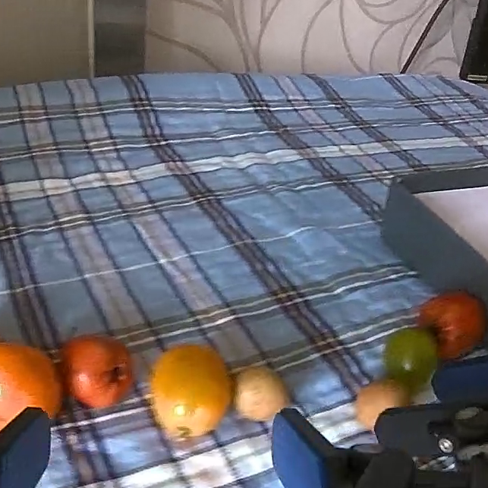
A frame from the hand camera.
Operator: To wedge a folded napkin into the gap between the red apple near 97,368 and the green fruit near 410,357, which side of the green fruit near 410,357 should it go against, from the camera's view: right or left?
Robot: left
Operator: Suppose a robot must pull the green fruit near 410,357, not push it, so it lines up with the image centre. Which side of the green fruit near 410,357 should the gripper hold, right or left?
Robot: left
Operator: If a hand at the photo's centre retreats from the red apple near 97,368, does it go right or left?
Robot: right
